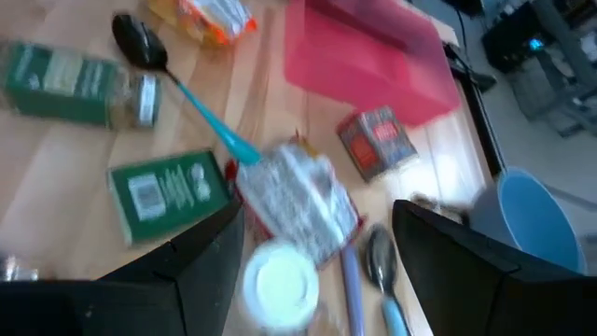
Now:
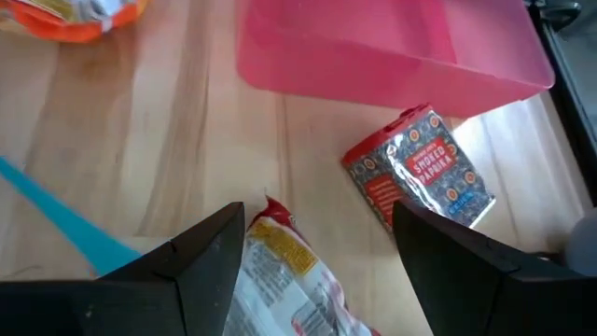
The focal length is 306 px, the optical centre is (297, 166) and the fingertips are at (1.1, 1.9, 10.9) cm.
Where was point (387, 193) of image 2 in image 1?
[361, 145]
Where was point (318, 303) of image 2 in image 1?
[323, 171]
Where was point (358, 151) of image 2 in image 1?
[347, 123]
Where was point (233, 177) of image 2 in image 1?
[279, 124]
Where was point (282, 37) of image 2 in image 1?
[315, 55]
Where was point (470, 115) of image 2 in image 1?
[417, 123]
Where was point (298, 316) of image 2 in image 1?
[313, 173]
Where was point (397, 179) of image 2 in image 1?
[367, 136]
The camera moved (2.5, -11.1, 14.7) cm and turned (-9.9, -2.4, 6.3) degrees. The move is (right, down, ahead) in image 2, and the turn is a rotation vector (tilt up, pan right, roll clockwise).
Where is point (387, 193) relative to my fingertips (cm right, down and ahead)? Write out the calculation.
In image 1: (361, 145)
Lens distortion: small
Without the rotation = (361, 145) rotated by (9.9, 2.4, -6.3) degrees = (371, 82)
Shift in y = 82 - 193 = -111 px
Pixels from centre = 82 - 166 = -84 px
Depth = (focal length * move down - pixels from centre * move ahead) / shift = (306 * (-11.1) - (-84) * 14.7) / (-111) = (-3396.6 - (-1234.8)) / (-111) = -2161.8 / (-111) = 19.5 cm
Right of the camera = (x - centre x) * depth / focal length = (387 - 297) * 19.5 / 306 = 5.7 cm
Down from the camera = (y - centre y) * depth / focal length = (193 - 166) * 19.5 / 306 = 1.7 cm
Offset = (right, down, depth) - fingertips = (5.7, 1.7, 19.5) - (1.1, 1.9, 10.9) = (4.6, -0.2, 8.6) cm
Between the fingers? no
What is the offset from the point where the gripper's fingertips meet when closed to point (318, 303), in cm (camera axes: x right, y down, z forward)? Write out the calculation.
In image 1: (323, 171)
Lens distortion: small
Without the rotation = (323, 171) rotated by (9.9, 2.4, -6.3) degrees = (334, 114)
Shift in y = 114 - 303 = -189 px
Pixels from centre = 114 - 166 = -52 px
Depth = (focal length * move down - pixels from centre * move ahead) / shift = (306 * (-11.1) - (-52) * 14.7) / (-189) = (-3396.6 - (-764.4)) / (-189) = -2632.2 / (-189) = 13.9 cm
Right of the camera = (x - centre x) * depth / focal length = (318 - 297) * 13.9 / 306 = 1.0 cm
Down from the camera = (y - centre y) * depth / focal length = (303 - 166) * 13.9 / 306 = 6.2 cm
Offset = (right, down, depth) - fingertips = (1.0, 6.2, 13.9) - (1.1, 1.9, 10.9) = (-0.1, 4.3, 3.0) cm
Between the fingers? no
